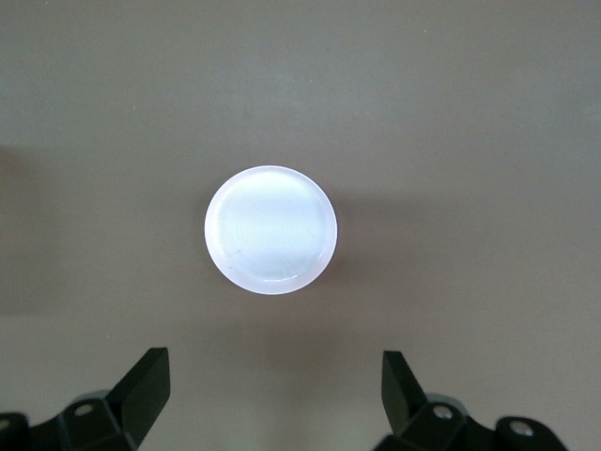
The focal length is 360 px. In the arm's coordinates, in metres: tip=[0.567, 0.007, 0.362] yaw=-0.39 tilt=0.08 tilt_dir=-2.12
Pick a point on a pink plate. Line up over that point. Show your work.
Pink plate: pixel (270, 230)
Spot straight below the gripper: (295, 219)
Gap right in the image ≈ -0.036 m
Gap up in the image ≈ -0.016 m
Image right, in the arm's axes = (cos(yaw), sin(yaw)) = (cos(-0.39), sin(-0.39)) = (0.925, -0.380)
Image up, in the arm's axes = (-sin(yaw), cos(yaw)) = (0.380, 0.925)
Move = gap right × image right + gap up × image up = -0.036 × (0.925, -0.380) + (-0.016) × (0.380, 0.925) = (-0.039, -0.001) m
New position = tip + move = (0.567, 0.007) + (-0.039, -0.001) = (0.528, 0.006) m
Length of the move = √((-0.039)² + (-0.001)²) = 0.039 m
Already lined up (within 0.02 m)? 0.039 ≥ 0.02, so no
